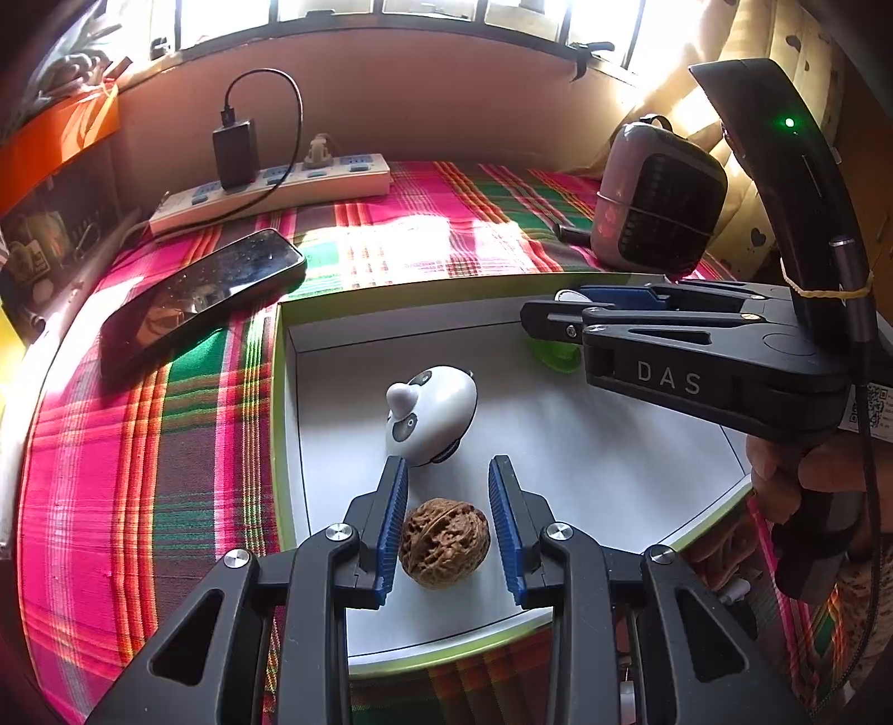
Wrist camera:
### Compared with the dark phone, does the white round toy need the focus ring turned more toward infinity?
no

### After rotating the image 180 degrees, does the dark phone appear to the left of the white round toy?
no

### To set a block down between the dark phone and the white round toy in the image, which side of the white round toy should it go on, right or left?
left

### Which of the white round toy or the dark phone would a wiper moving downward from the image's top border reach sooner?
the dark phone

### If y grows downward from the top of the photo, does the dark phone have a smaller y than the white round toy?
yes

